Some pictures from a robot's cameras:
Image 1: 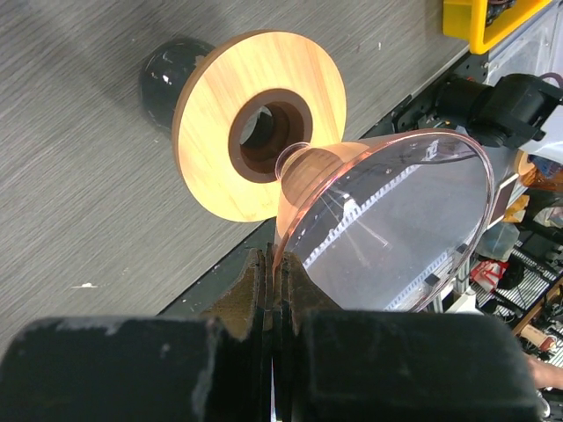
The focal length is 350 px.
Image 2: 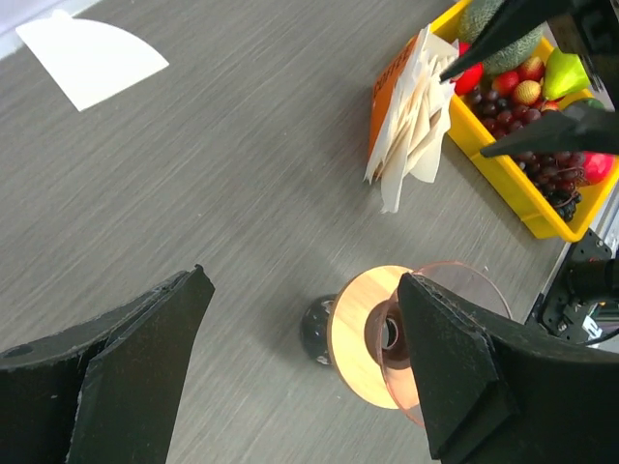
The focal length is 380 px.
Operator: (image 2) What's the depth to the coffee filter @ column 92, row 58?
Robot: 43.4cm
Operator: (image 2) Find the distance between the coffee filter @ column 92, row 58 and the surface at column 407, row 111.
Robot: 36.5cm
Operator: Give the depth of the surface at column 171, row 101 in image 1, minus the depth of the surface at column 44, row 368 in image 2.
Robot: 24.9cm
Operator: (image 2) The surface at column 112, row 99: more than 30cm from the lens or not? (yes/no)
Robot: Yes
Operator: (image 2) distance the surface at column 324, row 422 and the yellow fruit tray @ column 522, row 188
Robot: 41.1cm
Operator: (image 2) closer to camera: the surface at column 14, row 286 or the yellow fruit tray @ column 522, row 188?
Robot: The surface at column 14, row 286
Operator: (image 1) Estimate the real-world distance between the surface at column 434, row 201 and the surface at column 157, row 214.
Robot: 27.6cm
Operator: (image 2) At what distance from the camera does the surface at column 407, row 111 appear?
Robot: 41.4cm
